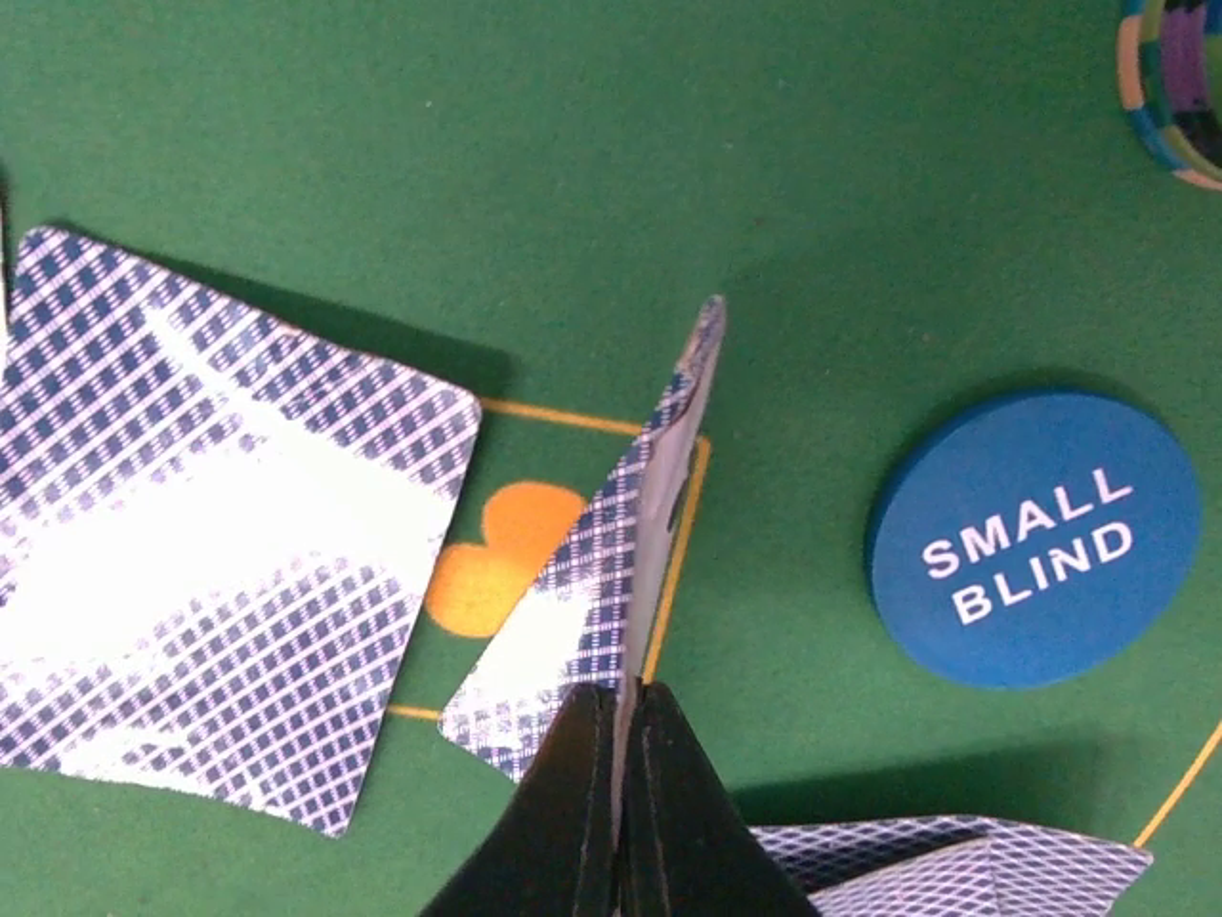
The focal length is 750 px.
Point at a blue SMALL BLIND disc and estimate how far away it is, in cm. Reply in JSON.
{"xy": [1033, 535], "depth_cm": 10.9}
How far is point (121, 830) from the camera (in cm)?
12.9
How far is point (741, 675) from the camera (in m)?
0.12
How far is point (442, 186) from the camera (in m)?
0.09
